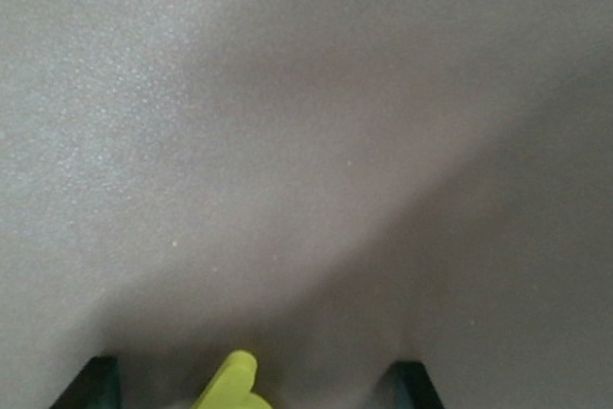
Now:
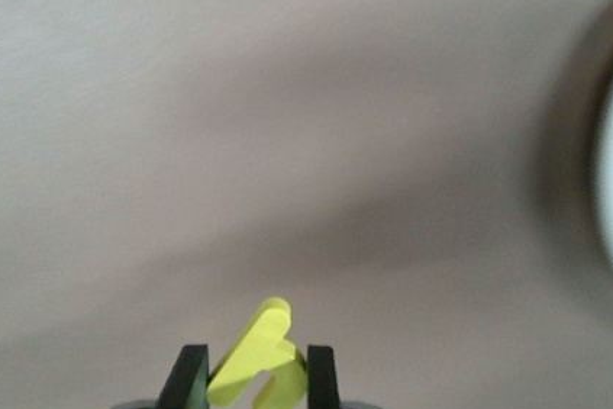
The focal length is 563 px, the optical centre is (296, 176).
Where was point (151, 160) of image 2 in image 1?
[193, 0]
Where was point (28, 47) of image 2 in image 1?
out of view
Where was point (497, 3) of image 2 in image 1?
out of view
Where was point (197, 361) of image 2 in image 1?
on the gripper
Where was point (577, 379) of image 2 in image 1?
out of view
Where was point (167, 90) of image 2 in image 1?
out of view
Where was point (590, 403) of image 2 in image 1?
out of view
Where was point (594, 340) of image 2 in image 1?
out of view
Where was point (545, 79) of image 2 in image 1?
out of view
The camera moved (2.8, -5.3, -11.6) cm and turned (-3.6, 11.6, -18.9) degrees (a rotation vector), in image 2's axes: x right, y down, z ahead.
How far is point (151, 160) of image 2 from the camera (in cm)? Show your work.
Match in image 1: (193, 0)
Lens distortion: small
With the camera's turn undone = (193, 0) rotated by (3.6, -11.6, 18.9) degrees = (142, -94)
Disparity in y = -94 - 160 = -254 px
Pixels from centre = -94 - 176 = -270 px
Depth = (focal length * move down - pixels from centre * move ahead) / disparity = (563 * (-5.3) - (-270) * (-11.6)) / (-254) = (-2983.9 - 3132) / (-254) = -6115.9 / (-254) = 24.1 cm
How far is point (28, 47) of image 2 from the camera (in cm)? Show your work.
Match in image 1: out of view, so can't triangulate
Depth by eye ≈ 22.4 cm
